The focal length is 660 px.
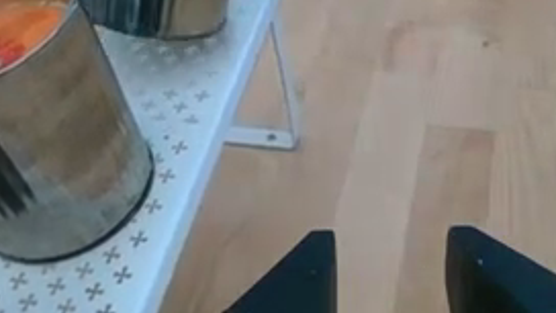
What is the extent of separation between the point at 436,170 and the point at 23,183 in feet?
0.933

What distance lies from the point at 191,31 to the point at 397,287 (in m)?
0.191

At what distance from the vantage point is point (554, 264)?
0.382 metres

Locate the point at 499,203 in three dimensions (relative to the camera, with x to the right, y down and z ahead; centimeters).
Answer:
(14.2, 3.0, 41.5)

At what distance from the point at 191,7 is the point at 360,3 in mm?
297

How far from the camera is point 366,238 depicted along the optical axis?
1.352 feet

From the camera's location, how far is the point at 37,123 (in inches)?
8.60

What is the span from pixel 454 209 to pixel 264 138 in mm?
144

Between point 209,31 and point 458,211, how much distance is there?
0.654 ft

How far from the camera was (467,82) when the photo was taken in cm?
49.0

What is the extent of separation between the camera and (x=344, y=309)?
0.383 m

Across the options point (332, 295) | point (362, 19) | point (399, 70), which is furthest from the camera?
point (362, 19)

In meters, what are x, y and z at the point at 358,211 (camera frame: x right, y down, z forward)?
(0.053, 0.035, 0.427)

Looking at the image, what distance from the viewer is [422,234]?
408 millimetres

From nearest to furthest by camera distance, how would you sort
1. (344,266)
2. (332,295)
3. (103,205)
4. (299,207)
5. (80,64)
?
(332,295) → (80,64) → (103,205) → (344,266) → (299,207)

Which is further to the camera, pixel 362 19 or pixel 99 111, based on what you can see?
pixel 362 19

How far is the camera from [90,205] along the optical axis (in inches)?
9.93

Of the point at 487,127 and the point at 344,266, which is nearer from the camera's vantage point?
the point at 344,266

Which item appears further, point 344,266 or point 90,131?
point 344,266

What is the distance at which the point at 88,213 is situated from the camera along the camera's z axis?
253 millimetres

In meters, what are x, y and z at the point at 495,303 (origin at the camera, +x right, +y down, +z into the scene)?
(0.027, 0.018, 0.080)

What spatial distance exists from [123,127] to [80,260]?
5.4 cm

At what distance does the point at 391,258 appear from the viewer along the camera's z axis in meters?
0.401
